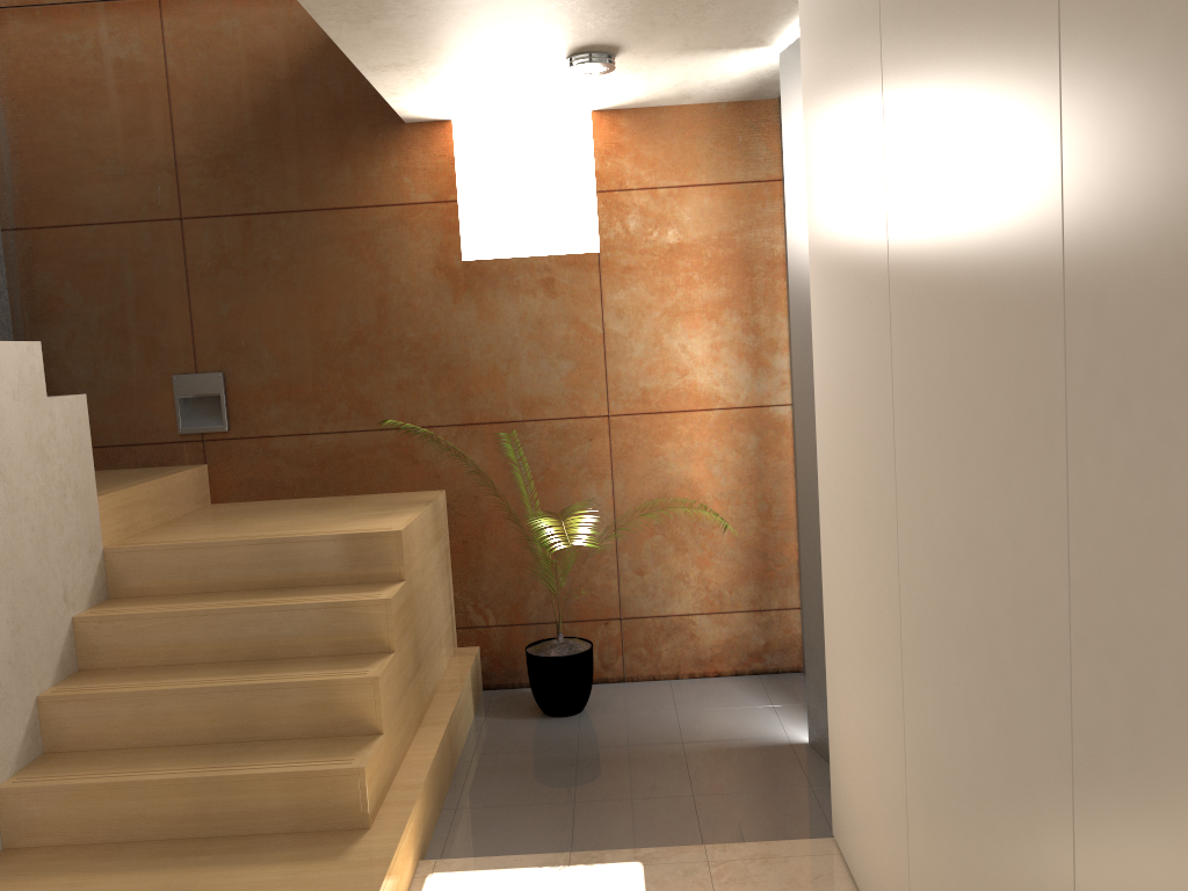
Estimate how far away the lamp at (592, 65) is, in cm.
361.9
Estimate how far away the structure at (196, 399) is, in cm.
458.0
